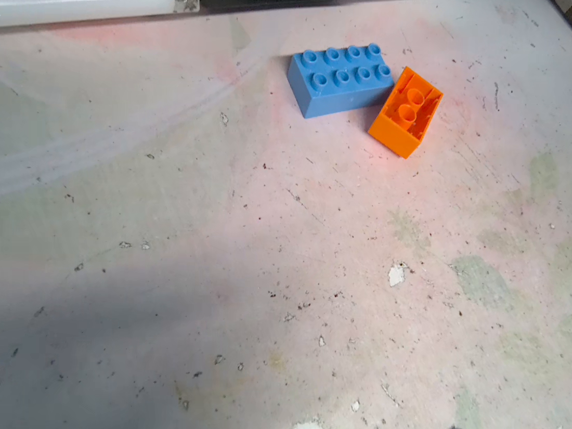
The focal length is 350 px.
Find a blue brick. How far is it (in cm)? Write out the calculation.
Position in the image: (339, 80)
Endpoints: (291, 87), (389, 69)
Span in the image = sqrt((389 - 291)^2 + (87 - 69)^2) = 100 px
Real span: about 6.7 cm
Depth = focal length * real span / span in the image = 350 * 6.7 / 100 = 23.4 cm
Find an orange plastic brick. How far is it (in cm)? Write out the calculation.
Position in the image: (402, 124)
Endpoints: (388, 147), (426, 81)
Span in the image = sqrt((426 - 388)^2 + (147 - 81)^2) = 76 px
Real span: about 5.4 cm
Depth = focal length * real span / span in the image = 350 * 5.4 / 76 = 24.9 cm
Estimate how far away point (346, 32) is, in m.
0.262
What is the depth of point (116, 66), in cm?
19.7
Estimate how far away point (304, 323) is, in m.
0.187
